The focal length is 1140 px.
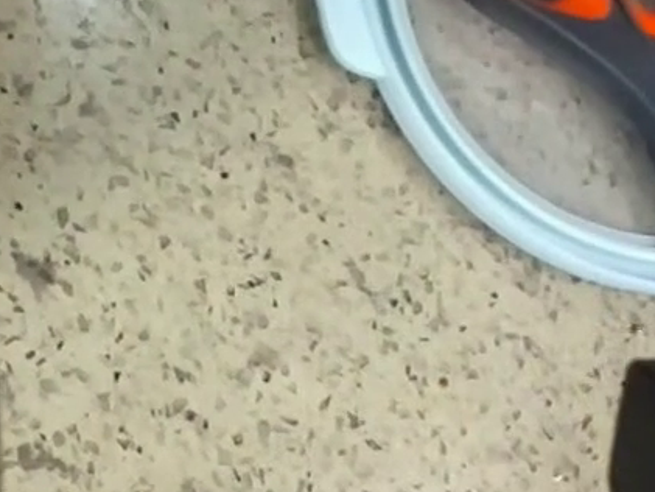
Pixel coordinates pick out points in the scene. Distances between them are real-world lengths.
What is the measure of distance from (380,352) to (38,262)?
9.4 centimetres

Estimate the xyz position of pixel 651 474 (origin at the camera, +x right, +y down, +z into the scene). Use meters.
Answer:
(0.042, 0.030, 0.161)

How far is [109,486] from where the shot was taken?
0.278m

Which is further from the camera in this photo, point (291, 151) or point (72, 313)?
point (291, 151)

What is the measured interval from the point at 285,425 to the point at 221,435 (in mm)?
17

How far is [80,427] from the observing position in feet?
0.913

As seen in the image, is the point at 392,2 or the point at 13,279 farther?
the point at 392,2

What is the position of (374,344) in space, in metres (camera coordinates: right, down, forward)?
(0.012, 0.026, 0.311)

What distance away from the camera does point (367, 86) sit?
0.325 m

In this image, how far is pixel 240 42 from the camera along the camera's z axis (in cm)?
31.4

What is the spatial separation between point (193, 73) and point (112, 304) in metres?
0.067

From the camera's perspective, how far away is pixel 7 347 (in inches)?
10.83

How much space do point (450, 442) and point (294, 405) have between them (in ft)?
0.145

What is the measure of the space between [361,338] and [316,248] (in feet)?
0.088

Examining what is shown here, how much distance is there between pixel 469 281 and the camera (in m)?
0.325

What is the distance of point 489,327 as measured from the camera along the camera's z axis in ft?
1.065

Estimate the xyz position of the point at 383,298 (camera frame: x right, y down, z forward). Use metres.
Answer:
(0.014, 0.014, 0.315)

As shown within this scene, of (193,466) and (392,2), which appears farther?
(392,2)

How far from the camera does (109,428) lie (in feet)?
0.922

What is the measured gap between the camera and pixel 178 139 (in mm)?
302

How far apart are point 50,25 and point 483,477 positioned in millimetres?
166
